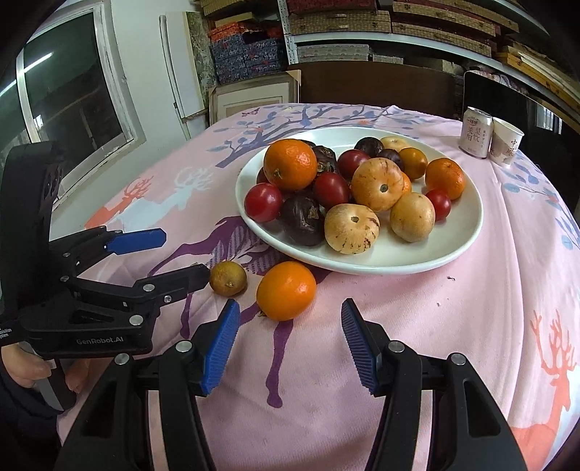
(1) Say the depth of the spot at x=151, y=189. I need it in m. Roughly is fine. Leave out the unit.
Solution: 0.32
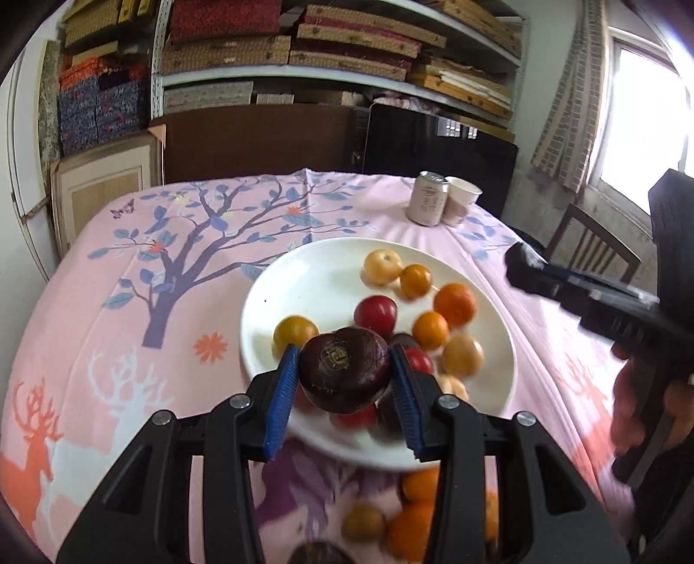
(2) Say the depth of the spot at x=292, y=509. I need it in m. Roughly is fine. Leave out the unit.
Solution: 0.13
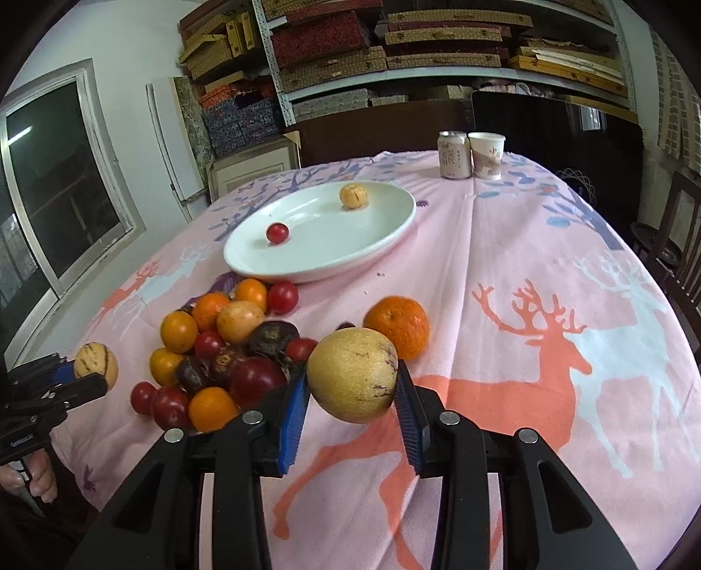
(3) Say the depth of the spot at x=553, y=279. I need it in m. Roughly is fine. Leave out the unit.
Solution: 0.21
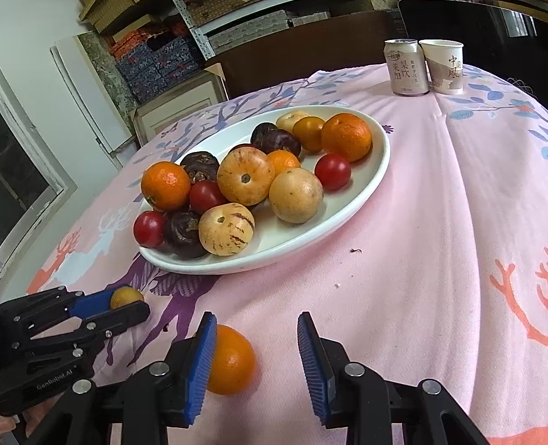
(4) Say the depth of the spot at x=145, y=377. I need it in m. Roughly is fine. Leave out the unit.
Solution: 0.06
